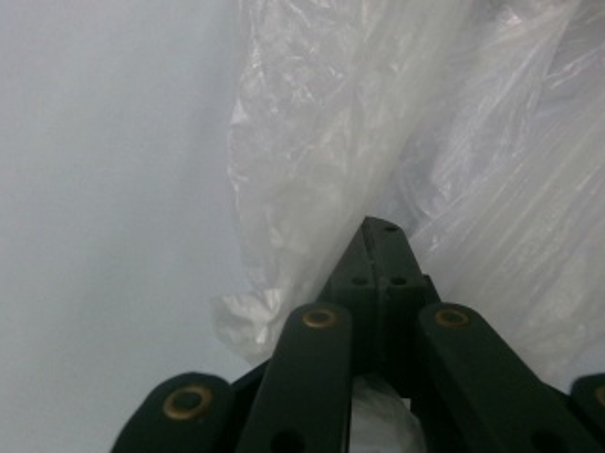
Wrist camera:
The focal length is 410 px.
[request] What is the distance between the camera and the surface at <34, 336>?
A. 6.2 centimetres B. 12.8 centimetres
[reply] B
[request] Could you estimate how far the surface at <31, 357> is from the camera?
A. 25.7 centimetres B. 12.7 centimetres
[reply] B
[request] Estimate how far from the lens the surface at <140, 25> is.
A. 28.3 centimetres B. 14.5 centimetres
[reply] B
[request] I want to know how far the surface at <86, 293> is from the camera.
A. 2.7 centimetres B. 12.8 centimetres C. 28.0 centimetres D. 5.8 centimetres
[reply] B
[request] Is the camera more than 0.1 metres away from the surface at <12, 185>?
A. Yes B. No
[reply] A
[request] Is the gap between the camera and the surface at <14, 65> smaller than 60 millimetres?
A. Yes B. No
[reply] B
